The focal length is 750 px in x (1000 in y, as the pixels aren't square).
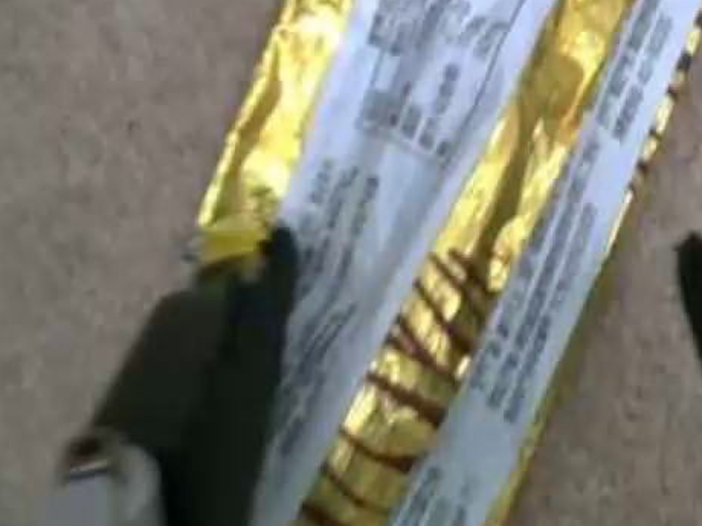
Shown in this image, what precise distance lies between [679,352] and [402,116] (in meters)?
0.067

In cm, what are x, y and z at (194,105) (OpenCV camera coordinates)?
(-2.7, -2.0, 13.3)

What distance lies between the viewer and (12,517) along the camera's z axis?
122mm

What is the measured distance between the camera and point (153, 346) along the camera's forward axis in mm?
92

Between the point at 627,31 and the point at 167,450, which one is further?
the point at 627,31

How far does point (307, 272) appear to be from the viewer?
0.392 ft

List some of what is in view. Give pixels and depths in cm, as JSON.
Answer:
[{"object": "crinkled gold foil wrapper", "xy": [469, 241], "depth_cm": 11.6}]

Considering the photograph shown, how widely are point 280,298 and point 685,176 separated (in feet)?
0.279

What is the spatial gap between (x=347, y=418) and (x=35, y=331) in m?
0.053

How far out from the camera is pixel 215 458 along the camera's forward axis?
8.7 centimetres

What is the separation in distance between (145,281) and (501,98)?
0.209 ft

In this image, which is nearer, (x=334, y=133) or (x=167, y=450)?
(x=167, y=450)

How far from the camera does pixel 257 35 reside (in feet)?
0.446

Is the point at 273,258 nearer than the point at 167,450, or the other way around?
the point at 167,450

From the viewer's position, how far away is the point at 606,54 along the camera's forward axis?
0.124 metres

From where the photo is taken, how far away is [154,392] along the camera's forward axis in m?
0.085

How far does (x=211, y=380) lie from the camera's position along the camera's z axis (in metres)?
0.087

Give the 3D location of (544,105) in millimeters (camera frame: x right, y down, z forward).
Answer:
(32, -19, 120)
